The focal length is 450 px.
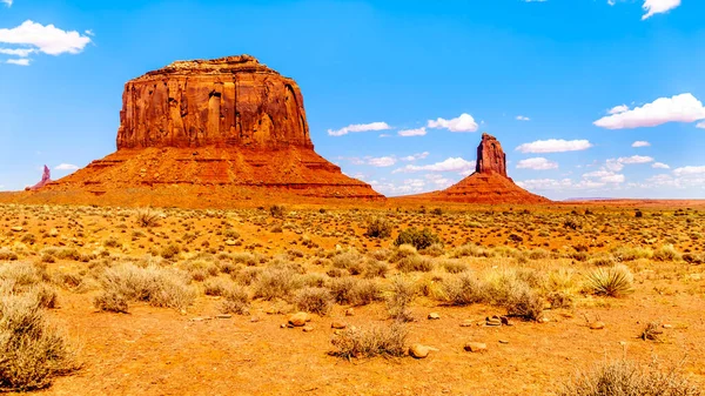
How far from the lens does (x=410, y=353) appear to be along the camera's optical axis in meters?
6.03

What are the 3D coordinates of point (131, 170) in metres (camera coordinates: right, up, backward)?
(-39.01, 4.76, -78.44)

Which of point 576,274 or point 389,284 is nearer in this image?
point 389,284

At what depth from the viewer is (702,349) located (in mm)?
5930

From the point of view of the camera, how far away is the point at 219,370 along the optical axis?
5.49 meters

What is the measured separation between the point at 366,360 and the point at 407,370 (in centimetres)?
62

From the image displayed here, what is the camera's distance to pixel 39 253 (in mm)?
17391

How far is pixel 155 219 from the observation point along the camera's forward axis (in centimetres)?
2769

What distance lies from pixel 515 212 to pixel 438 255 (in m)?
47.9

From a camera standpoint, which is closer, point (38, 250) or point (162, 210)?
point (38, 250)

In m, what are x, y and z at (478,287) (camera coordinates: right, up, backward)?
(2.66, -1.88, -9.37)

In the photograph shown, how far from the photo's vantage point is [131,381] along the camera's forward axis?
16.9ft

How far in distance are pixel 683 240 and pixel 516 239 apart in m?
8.48

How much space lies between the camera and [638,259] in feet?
54.4

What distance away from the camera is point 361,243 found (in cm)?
2498

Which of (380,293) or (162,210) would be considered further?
(162,210)

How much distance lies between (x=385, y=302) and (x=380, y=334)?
10.2 ft

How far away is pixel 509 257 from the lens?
1788cm

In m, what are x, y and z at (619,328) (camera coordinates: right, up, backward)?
(4.30, -2.10, -7.17)

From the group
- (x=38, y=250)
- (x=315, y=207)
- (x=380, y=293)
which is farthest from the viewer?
(x=315, y=207)

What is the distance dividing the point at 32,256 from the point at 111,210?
2523 cm

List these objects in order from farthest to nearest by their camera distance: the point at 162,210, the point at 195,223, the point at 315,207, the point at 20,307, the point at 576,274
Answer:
the point at 315,207, the point at 162,210, the point at 195,223, the point at 576,274, the point at 20,307

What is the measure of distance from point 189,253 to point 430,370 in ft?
54.1
